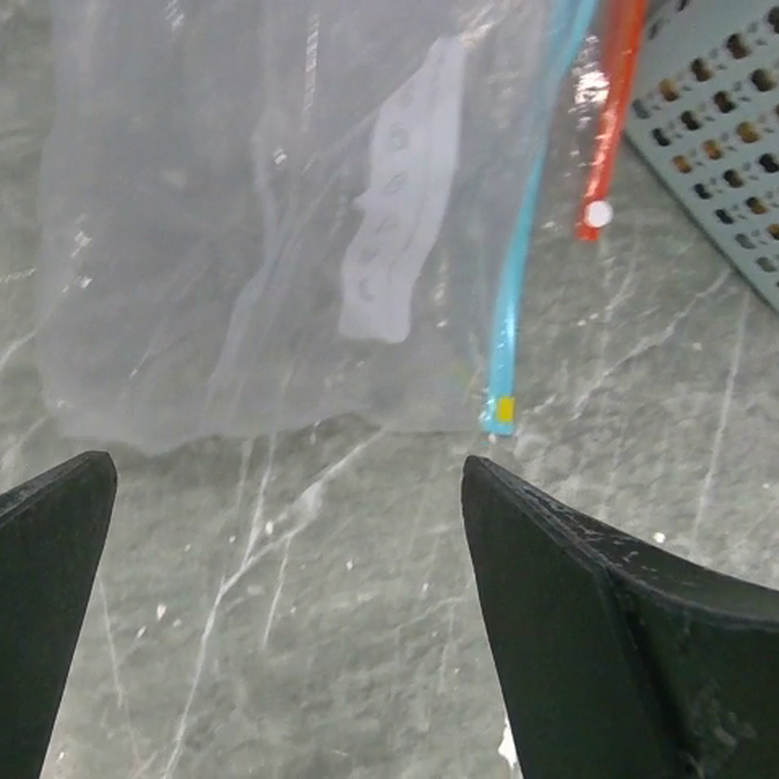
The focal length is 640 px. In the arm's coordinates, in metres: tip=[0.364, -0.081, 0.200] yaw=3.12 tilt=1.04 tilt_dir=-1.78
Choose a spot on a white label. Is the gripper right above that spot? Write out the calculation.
White label: pixel (416, 137)
Spot straight below the gripper: (210, 478)
Gap right in the picture ≈ 0.092 m
Gap up in the picture ≈ 0.172 m
Picture right, in the arm's axes = (cos(yaw), sin(yaw)) = (cos(3.12), sin(3.12)) = (-1.000, 0.022)
Picture up, in the arm's axes = (-sin(yaw), cos(yaw)) = (-0.022, -1.000)
Move = gap right × picture right + gap up × picture up = 0.092 × (-1.000, 0.022) + 0.172 × (-0.022, -1.000) = (-0.096, -0.170) m
New position = tip + move = (0.364, -0.081) + (-0.096, -0.170) = (0.268, -0.251) m
Distance to move = √((-0.096)² + (-0.170)²) = 0.195 m
Lined up (within 0.02 m)? 0.195 ≥ 0.02, so no
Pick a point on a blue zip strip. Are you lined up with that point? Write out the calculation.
Blue zip strip: pixel (505, 309)
Spot straight below the gripper: (210, 478)
Gap right in the picture ≈ 0.163 m
Gap up in the picture ≈ 0.097 m
Picture right, in the arm's axes = (cos(yaw), sin(yaw)) = (cos(3.12), sin(3.12)) = (-1.000, 0.022)
Picture up, in the arm's axes = (-sin(yaw), cos(yaw)) = (-0.022, -1.000)
Move = gap right × picture right + gap up × picture up = 0.163 × (-1.000, 0.022) + 0.097 × (-0.022, -1.000) = (-0.165, -0.093) m
New position = tip + move = (0.364, -0.081) + (-0.165, -0.093) = (0.199, -0.174) m
Distance to move = √((-0.165)² + (-0.093)²) = 0.189 m
Lined up (within 0.02 m)? 0.189 ≥ 0.02, so no
